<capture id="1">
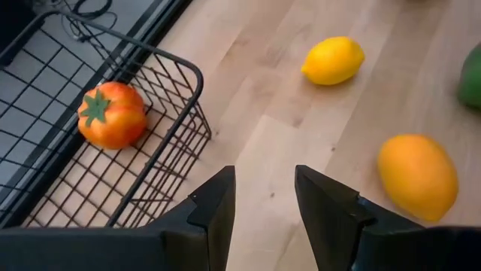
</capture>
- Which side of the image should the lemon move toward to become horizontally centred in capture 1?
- Left
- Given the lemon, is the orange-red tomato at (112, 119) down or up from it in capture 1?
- Down
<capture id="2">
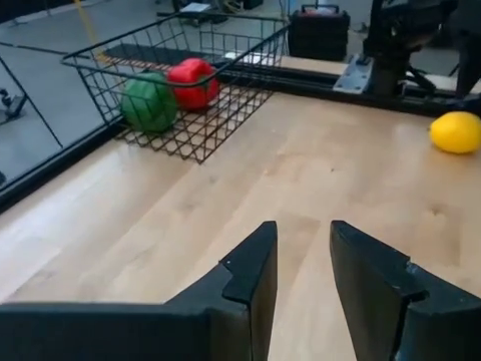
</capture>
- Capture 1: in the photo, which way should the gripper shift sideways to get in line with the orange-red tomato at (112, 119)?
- Left
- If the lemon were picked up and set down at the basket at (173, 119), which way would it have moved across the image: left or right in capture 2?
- Left
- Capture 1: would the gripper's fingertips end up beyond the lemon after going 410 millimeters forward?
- Yes
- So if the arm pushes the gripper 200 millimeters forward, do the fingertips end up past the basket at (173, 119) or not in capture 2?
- No
